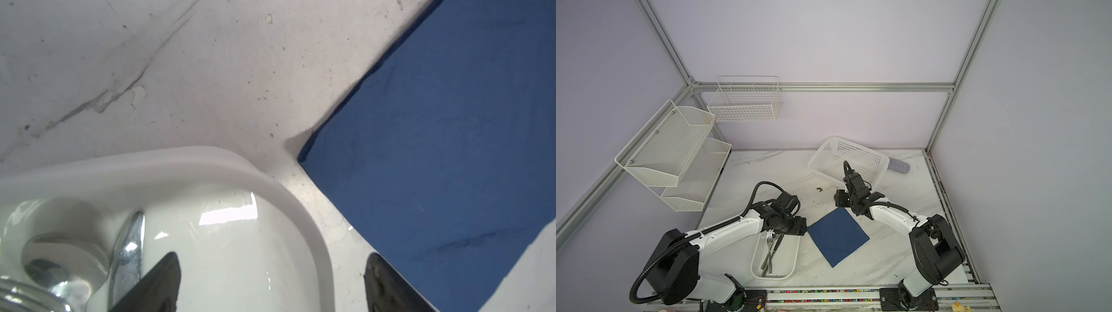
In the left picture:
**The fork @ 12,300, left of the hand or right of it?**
left

